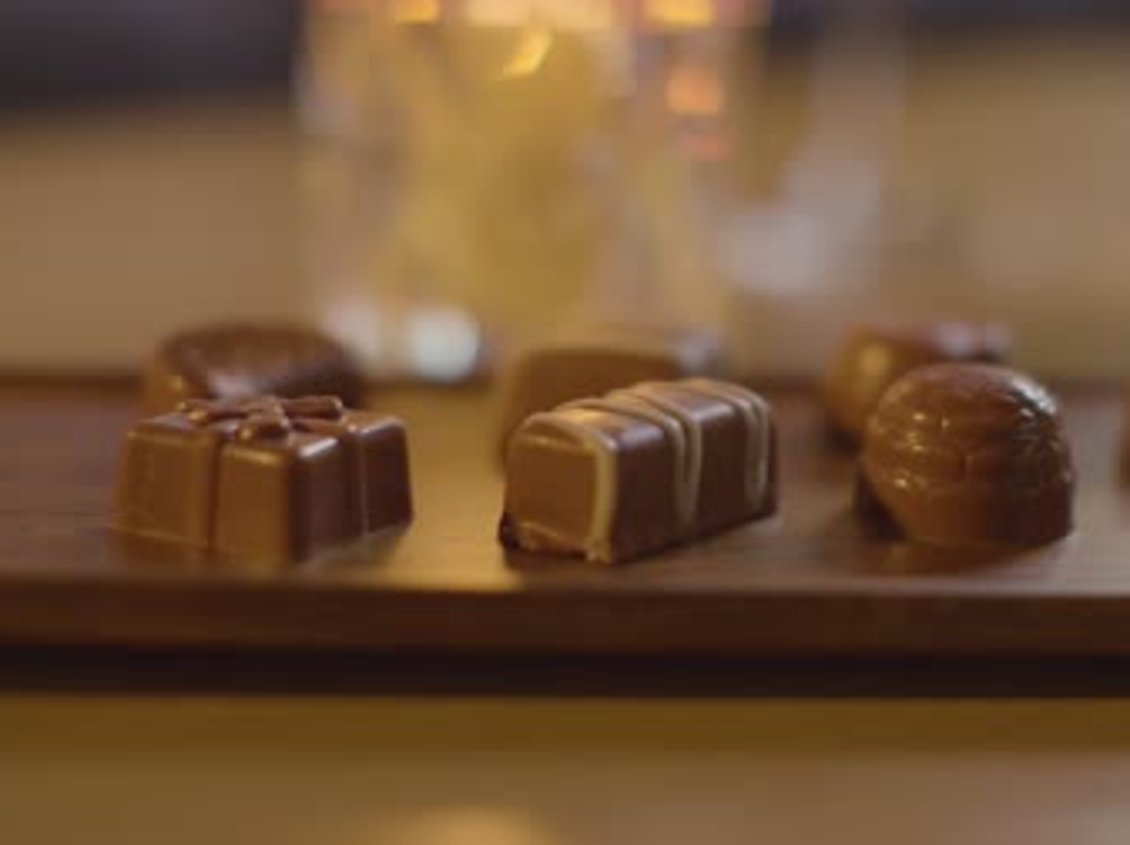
The light colored chocolate bar at (638, 471) less wide than 39 millimeters?
yes

Judging by the image, how wide do you think the domed round chocolate at (970, 457) is? [millimeters]
25 millimeters

How long would the square chocolate with bow at (263, 477) be if I held it up to a ruler? [millimeters]
31 millimeters

Please tell me how long the chocolate ridged top at (249, 367) is. [millimeters]
26 millimeters

How much is the distance from the chocolate ridged top at (249, 367) to the square chocolate with bow at (263, 477)? [millimeters]
51 millimeters

